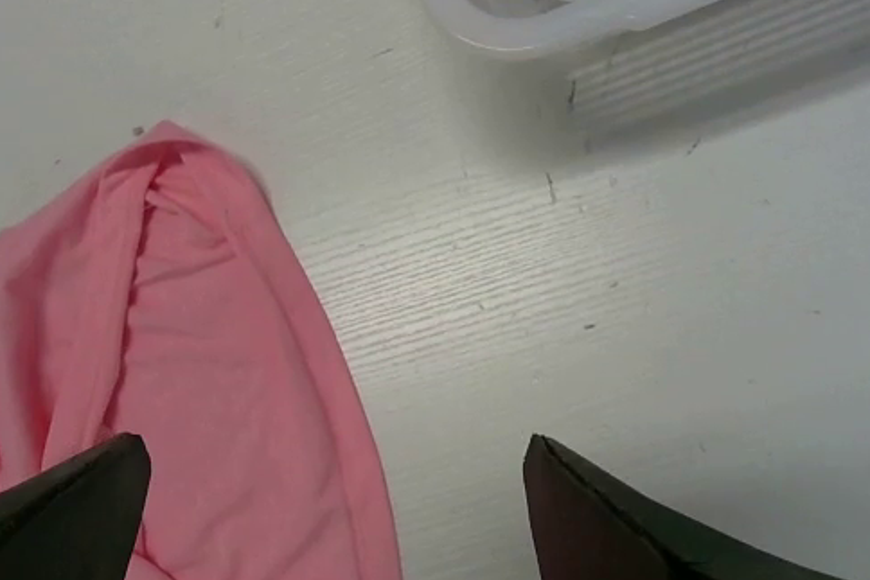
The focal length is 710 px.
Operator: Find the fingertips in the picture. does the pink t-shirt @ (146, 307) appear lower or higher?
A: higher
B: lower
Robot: A
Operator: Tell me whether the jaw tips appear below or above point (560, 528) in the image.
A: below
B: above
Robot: B
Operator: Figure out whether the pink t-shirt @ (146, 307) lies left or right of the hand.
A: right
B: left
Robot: B
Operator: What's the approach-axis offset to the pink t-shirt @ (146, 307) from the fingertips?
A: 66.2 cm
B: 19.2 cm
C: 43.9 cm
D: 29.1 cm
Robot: B
